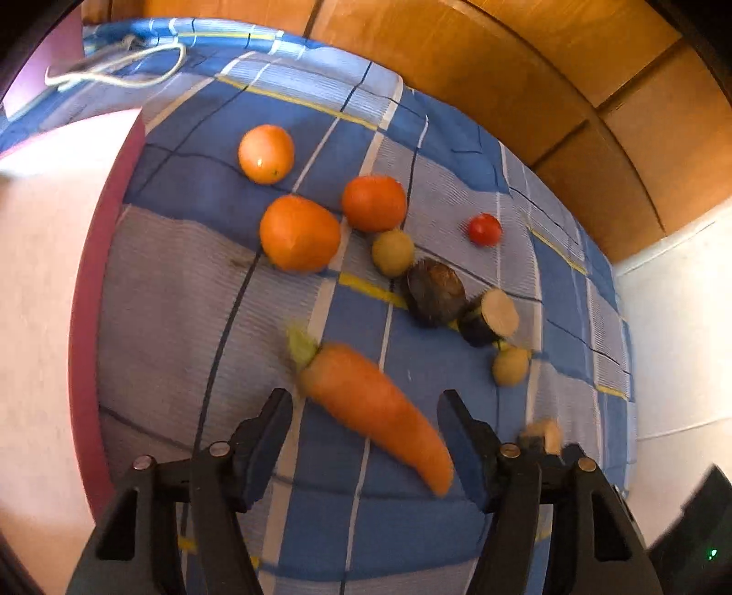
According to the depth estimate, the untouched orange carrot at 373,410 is 114mm from the camera.
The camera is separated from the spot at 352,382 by 112mm.
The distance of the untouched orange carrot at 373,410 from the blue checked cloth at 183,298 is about 101mm.
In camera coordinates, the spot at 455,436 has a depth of 95mm.
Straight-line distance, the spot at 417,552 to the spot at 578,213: 570mm.
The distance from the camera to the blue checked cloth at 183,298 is 113mm.
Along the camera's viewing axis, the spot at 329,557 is 97mm out.
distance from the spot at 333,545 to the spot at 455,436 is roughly 80mm
